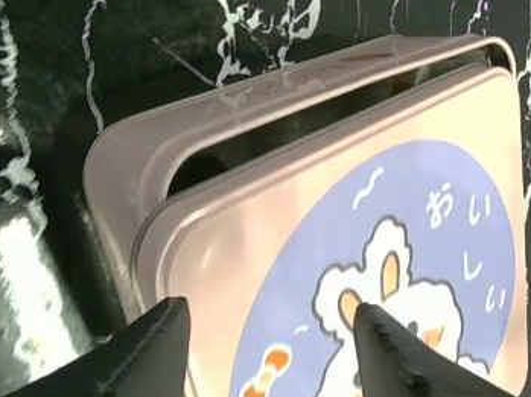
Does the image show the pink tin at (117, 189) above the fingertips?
Yes.

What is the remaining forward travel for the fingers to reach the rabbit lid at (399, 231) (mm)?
Around 65 millimetres to go.

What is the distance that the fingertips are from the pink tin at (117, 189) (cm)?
It measures 6.8 centimetres.

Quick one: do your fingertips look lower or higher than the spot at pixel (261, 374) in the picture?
The fingertips are higher in the picture.

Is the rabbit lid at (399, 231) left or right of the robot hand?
Right, that's it.

